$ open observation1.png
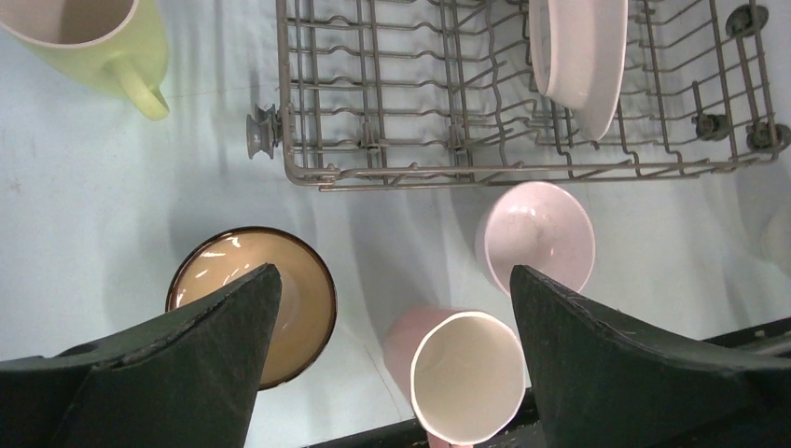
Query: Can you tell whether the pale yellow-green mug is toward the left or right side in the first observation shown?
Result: Left
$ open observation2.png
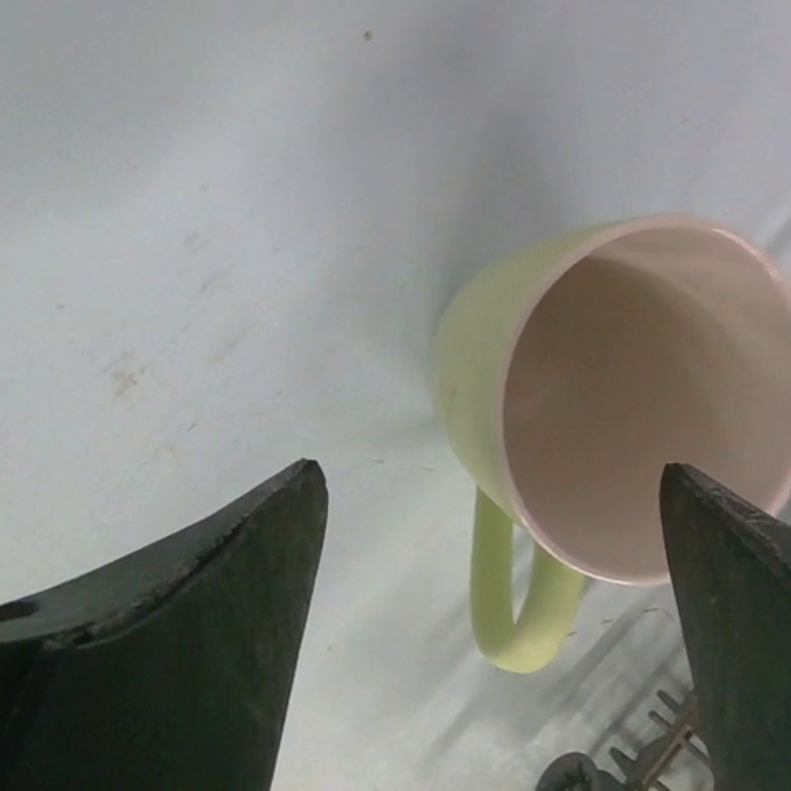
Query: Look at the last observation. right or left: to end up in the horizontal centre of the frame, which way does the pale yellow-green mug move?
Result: Left
